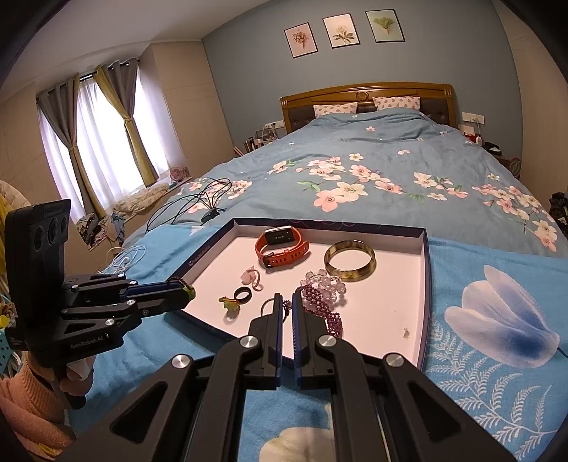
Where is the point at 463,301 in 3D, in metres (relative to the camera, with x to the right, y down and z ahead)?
(0.181, 0.056, 0.161)

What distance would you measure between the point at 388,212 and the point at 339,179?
0.699 feet

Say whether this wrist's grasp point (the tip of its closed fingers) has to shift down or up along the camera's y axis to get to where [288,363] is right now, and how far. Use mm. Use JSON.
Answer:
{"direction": "down", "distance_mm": 62}

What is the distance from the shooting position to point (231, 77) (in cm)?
211.8

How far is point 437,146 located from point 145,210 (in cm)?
247.4

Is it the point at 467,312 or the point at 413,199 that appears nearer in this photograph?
the point at 467,312

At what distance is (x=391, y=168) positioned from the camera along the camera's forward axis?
28.37 inches

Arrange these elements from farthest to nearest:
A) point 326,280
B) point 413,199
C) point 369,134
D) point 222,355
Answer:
point 369,134, point 413,199, point 326,280, point 222,355

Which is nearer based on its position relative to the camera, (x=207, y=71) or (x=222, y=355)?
(x=222, y=355)

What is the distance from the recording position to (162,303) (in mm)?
146

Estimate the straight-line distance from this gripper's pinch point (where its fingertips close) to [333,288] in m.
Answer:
0.099

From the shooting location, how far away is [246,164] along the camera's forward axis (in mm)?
1213

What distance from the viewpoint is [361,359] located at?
0.222 feet

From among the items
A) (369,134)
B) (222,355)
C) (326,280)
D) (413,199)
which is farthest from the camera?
(369,134)

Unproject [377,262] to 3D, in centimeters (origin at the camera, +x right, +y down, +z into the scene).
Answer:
(10.9, 1.9, 24.3)

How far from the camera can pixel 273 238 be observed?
315 mm

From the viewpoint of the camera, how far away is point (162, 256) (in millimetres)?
380

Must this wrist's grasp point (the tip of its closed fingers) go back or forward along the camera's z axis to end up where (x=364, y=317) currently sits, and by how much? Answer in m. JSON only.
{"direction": "forward", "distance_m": 0.061}

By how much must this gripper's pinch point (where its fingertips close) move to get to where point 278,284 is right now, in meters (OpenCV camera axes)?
(-0.009, 0.009, 0.125)

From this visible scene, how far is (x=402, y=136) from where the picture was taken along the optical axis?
117.3 cm

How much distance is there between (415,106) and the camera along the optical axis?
4.321 feet

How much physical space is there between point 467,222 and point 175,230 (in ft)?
2.234

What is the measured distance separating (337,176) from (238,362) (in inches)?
25.09

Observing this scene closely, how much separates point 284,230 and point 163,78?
8.911ft

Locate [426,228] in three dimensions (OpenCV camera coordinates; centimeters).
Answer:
(28.4, -3.5, 37.1)

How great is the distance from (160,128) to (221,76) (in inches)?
41.70

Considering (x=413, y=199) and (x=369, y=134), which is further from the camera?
(x=369, y=134)
